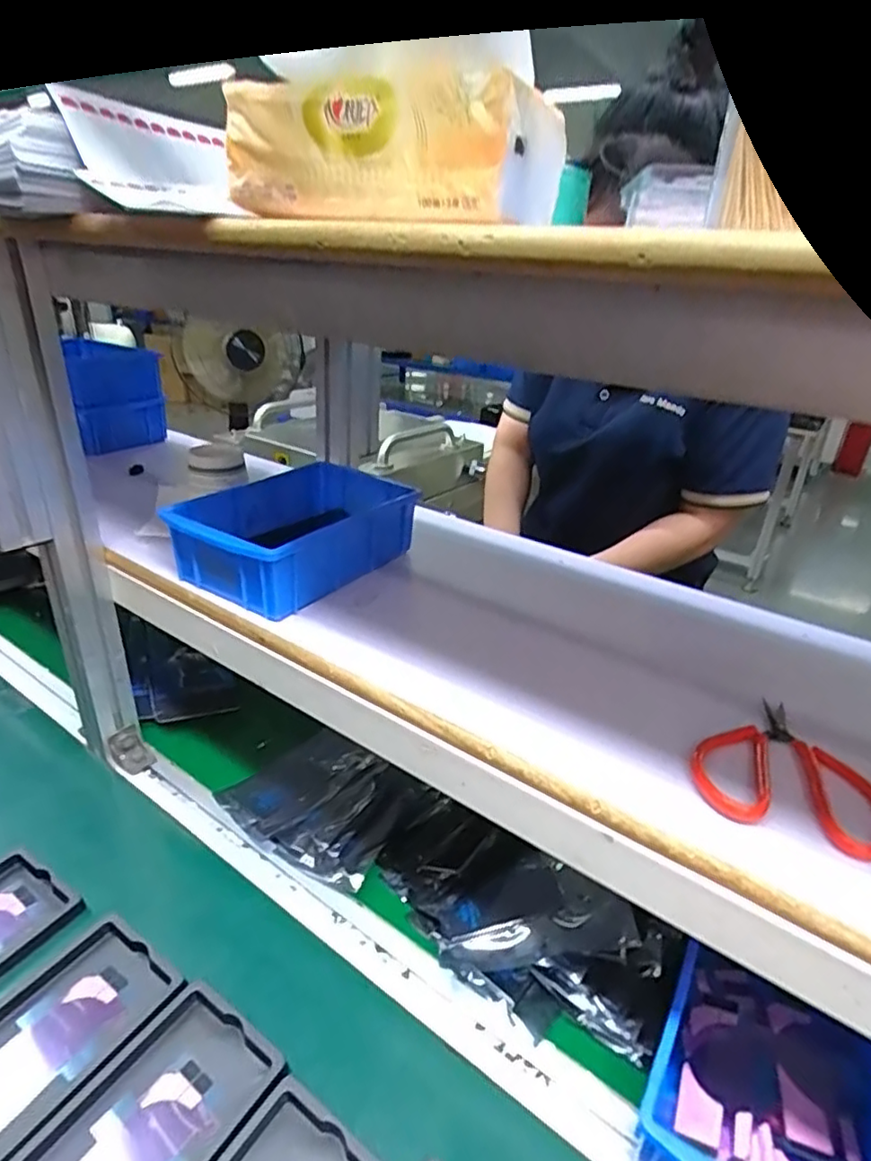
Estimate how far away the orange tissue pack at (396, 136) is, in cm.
28.0
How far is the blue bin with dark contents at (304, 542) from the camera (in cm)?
55.4
